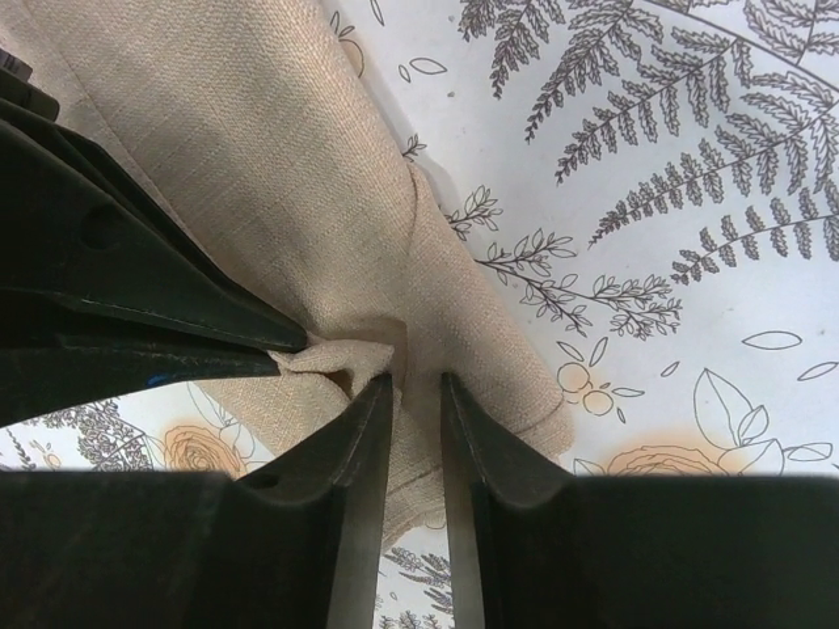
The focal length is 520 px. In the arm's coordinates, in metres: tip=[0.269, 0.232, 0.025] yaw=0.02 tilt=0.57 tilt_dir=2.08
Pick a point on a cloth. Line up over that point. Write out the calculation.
Cloth: pixel (234, 108)
Where the gripper would land: (418, 382)
Gap right in the picture ≈ -0.050 m
Gap up in the picture ≈ 0.076 m
Picture right, in the arm's axes = (cos(yaw), sin(yaw)) = (cos(0.02), sin(0.02)) = (1.000, 0.020)
Picture up, in the arm's axes = (-sin(yaw), cos(yaw)) = (-0.020, 1.000)
Move = gap right × picture right + gap up × picture up = -0.050 × (1.000, 0.020) + 0.076 × (-0.020, 1.000) = (-0.052, 0.075) m
New position = tip + move = (0.269, 0.232) + (-0.052, 0.075) = (0.217, 0.307) m
Distance to move = √((-0.052)² + 0.075²) = 0.091 m
Lined up before moving (within 0.02 m)? 0.091 ≥ 0.02, so no
